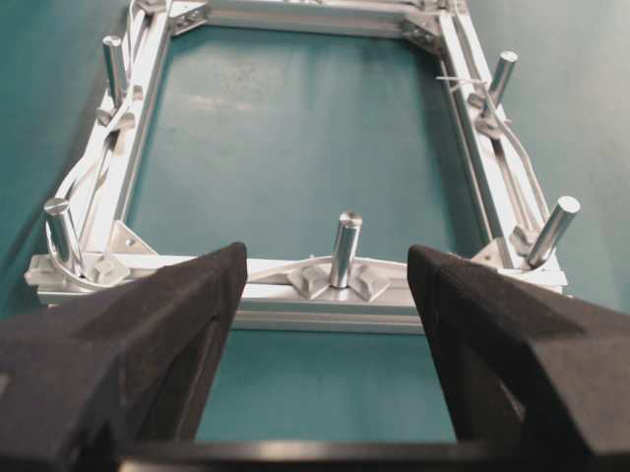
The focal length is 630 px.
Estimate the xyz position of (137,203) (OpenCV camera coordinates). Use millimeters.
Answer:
(-115, -20, 430)

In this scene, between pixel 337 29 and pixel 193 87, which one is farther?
pixel 337 29

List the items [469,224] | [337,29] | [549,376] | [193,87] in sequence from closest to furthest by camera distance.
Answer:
[549,376], [469,224], [193,87], [337,29]

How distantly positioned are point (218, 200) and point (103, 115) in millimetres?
98

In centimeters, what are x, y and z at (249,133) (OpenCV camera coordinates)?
(-4.3, -7.7, 49.0)

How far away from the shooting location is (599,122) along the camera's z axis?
543 millimetres

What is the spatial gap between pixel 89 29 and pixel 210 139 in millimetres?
185

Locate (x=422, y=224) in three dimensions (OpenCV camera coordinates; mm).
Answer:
(84, -5, 442)

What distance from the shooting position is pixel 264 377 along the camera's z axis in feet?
1.155

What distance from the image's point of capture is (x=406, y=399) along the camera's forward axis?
35.1 cm

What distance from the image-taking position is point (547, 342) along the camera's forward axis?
0.089m

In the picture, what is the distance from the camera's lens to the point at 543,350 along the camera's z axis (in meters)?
0.088

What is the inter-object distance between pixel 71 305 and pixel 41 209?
0.341 metres

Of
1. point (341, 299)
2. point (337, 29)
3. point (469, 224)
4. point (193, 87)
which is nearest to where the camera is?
point (341, 299)

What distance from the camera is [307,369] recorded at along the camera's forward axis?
0.358 m

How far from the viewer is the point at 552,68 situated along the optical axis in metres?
0.593

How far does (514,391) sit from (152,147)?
1.354 feet

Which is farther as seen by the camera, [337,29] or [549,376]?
[337,29]

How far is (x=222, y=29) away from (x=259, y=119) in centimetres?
13.7

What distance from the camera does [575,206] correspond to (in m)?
0.346

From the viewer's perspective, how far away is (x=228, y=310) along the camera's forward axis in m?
0.152

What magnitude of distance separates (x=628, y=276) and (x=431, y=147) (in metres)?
0.171

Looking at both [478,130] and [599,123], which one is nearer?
[478,130]
